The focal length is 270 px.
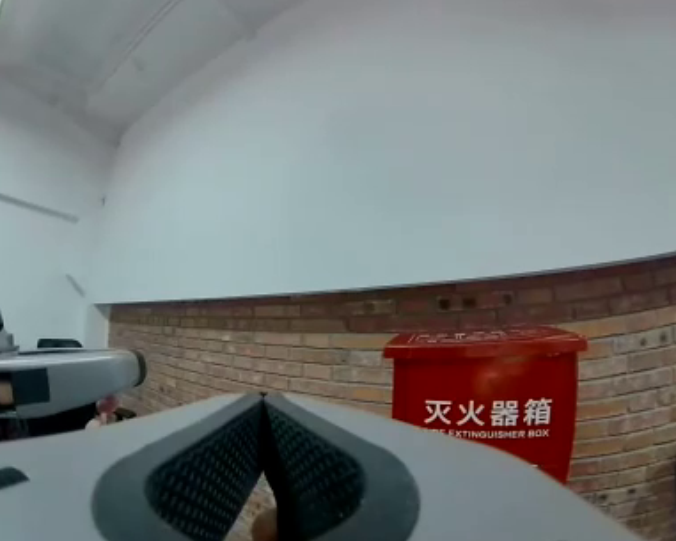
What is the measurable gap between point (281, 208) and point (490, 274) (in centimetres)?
73.4

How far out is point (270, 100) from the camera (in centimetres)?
114.9

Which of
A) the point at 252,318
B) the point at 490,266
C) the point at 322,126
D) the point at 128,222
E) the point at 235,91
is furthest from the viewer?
the point at 128,222

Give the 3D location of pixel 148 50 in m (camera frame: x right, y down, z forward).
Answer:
(-1.257, -1.623, 1.263)

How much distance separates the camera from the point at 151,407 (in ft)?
4.221

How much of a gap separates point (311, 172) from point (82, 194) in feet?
7.121

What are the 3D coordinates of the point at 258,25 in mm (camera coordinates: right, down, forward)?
(-421, -1613, 1328)

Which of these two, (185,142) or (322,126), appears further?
(185,142)

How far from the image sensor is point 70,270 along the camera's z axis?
4.799ft

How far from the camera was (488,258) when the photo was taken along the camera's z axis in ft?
2.380

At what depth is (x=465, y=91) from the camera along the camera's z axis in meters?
0.817

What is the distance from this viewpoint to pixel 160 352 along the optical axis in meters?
1.335

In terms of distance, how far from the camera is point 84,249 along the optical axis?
158.7 cm

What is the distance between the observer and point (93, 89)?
4.474 ft

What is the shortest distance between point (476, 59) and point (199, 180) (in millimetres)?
1349

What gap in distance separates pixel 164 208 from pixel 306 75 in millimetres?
1079

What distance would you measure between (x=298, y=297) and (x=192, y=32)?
6.213 feet

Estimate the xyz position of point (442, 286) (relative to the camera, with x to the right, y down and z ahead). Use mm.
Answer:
(344, 52, 893)

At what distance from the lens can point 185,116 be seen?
145.6 cm

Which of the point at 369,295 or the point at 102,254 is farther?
the point at 102,254

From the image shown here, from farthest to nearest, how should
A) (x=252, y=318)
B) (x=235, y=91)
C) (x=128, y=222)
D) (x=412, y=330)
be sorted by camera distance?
(x=128, y=222) > (x=235, y=91) > (x=252, y=318) > (x=412, y=330)

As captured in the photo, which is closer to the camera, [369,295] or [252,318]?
[369,295]

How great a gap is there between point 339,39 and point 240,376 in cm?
165.0
